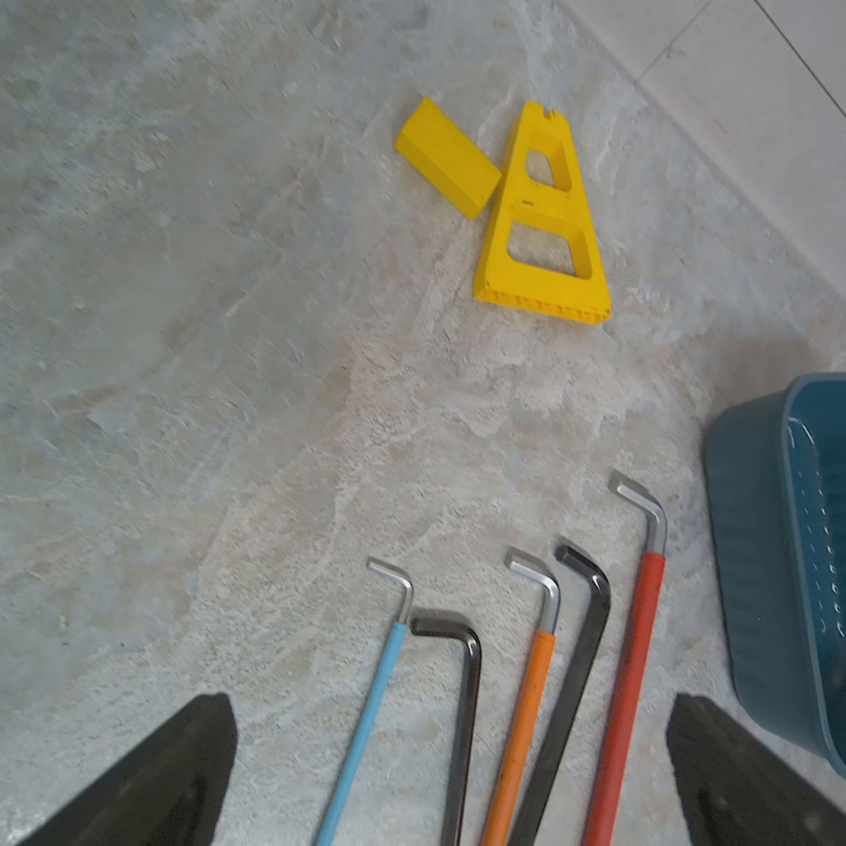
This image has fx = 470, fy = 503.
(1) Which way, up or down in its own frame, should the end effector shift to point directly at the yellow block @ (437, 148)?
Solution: up
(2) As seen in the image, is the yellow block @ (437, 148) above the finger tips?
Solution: yes
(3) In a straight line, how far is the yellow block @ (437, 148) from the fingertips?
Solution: 26.8 cm
